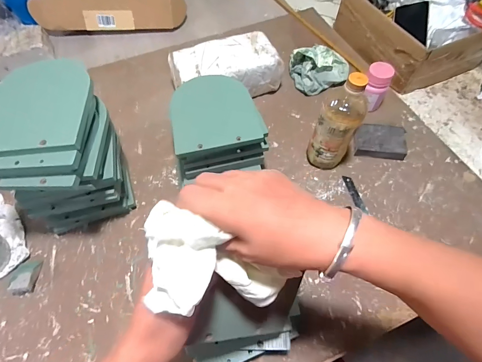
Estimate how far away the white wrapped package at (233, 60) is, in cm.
64.3
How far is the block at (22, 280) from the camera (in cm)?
46.2
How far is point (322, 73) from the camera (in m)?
0.630
